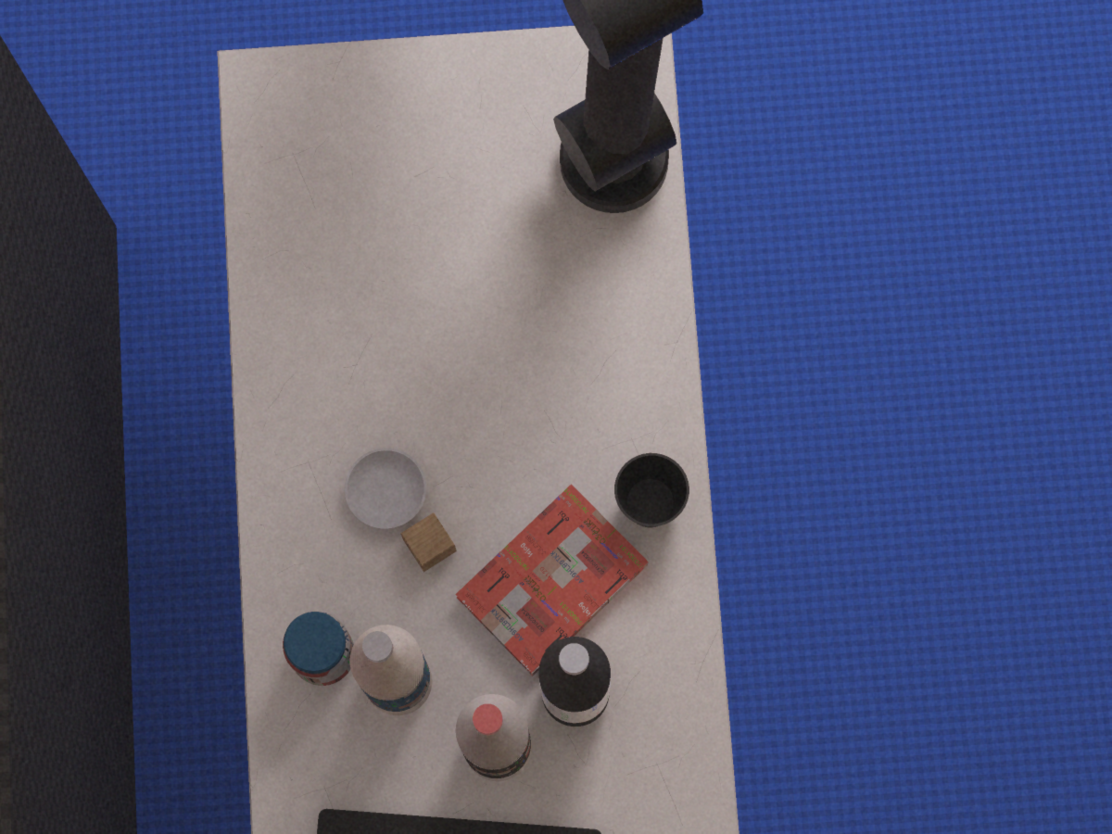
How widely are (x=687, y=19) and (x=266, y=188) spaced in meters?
0.73

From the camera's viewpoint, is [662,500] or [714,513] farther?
[714,513]

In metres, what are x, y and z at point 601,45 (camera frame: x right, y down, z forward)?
(0.044, -0.354, 2.483)

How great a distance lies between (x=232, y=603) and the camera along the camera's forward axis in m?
3.65

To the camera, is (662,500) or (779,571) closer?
(662,500)

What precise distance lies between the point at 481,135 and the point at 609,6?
0.63 meters

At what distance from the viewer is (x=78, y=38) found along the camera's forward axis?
3837 mm

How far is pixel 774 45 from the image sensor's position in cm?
382.1

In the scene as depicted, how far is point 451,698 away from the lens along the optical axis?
9.589 ft

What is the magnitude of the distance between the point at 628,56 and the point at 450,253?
1.896 ft

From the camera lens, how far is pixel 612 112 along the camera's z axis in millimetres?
2760

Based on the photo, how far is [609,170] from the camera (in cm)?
291.7

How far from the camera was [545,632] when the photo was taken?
291.2 centimetres

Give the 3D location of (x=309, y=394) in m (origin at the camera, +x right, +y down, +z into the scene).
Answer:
(-0.285, -0.026, 3.002)

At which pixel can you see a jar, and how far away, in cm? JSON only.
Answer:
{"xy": [318, 648], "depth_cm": 283.5}

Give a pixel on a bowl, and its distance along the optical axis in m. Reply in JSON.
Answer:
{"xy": [385, 487], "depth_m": 2.973}

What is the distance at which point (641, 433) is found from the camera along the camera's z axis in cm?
298.7

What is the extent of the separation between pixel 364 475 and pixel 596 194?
421 mm

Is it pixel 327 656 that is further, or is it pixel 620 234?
pixel 620 234
